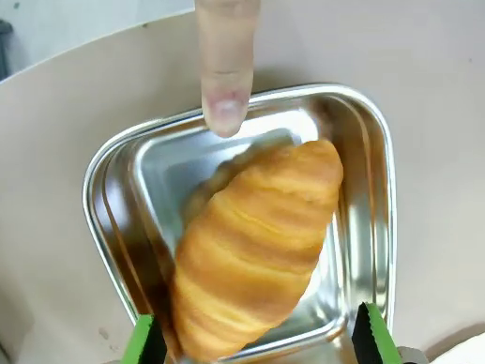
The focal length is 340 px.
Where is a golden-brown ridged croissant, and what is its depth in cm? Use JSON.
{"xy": [248, 253], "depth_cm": 15.2}
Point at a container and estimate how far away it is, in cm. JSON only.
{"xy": [143, 175], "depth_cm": 17.1}
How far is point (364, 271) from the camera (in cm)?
18.3
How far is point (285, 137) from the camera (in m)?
0.170
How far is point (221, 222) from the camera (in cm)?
15.4
